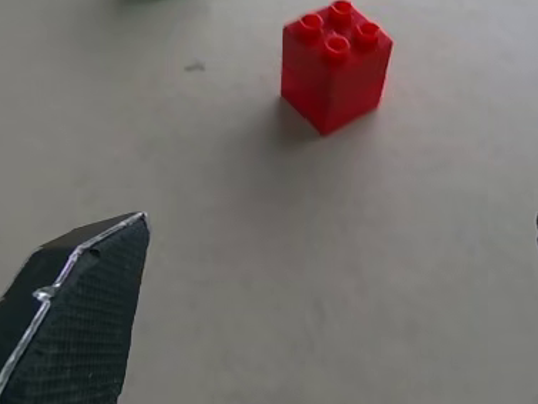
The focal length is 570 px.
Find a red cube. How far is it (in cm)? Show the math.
Location: (336, 50)
Endpoints: (292, 105), (373, 23)
Size in the image = sqrt((373 - 292)^2 + (105 - 23)^2) = 115 px
Real size ≈ 4.5 cm
Depth = focal length * real size / size in the image = 570 * 4.5 / 115 = 22.3 cm
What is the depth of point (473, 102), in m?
0.232
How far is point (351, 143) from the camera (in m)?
0.219
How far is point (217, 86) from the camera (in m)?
0.233
